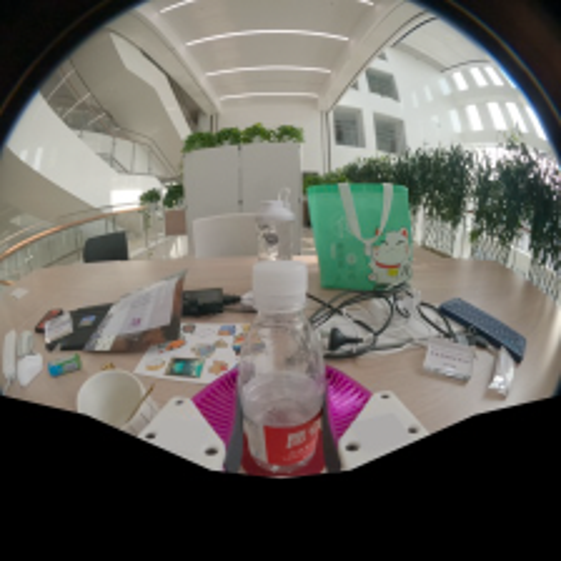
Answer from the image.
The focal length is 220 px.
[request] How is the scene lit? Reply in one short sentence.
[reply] The scene is brightly and evenly lit.
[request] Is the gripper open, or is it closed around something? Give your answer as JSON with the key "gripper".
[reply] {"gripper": "closed around something"}
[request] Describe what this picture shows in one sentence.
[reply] A wide fisheye view from a gripper shows a plastic bottle in front of a cluttered wooden table with a bag, cables, a cup and a keyboard, in a bright building with plants.
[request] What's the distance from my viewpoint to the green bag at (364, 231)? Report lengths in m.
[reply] 0.456 metres.
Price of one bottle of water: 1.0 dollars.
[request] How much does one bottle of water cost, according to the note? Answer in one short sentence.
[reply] One bottle of water costs 1.0 dollars.
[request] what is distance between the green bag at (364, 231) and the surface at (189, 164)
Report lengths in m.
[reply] 2.738 metres.
